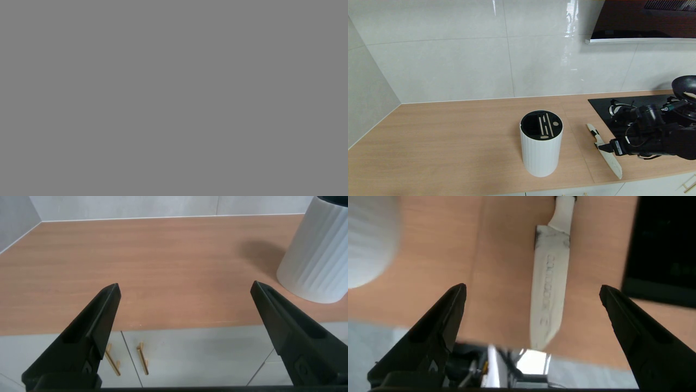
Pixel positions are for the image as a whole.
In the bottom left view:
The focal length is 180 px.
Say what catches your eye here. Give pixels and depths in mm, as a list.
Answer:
- holder (319, 256): 358 mm

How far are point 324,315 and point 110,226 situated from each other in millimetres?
773

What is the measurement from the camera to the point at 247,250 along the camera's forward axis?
59.3 centimetres

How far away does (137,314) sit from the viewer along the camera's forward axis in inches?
15.31

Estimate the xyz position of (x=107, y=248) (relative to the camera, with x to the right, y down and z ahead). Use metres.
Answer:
(-0.228, -0.160, 0.596)

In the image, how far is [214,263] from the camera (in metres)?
0.532

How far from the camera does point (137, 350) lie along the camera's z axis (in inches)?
17.47

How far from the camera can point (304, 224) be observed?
14.95 inches

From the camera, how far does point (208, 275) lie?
48.9cm

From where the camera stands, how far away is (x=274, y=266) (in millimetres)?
523

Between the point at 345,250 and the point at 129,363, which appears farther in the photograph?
the point at 129,363

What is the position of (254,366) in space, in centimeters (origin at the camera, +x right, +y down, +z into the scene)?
(27.5, 24.1, 60.0)

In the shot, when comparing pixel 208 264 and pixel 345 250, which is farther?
pixel 208 264

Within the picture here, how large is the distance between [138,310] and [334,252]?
16.17 inches

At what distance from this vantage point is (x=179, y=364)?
0.533m

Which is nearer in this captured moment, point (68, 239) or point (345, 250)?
point (345, 250)

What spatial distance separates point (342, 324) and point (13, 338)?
2.402 feet

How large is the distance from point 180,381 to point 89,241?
61.8 centimetres
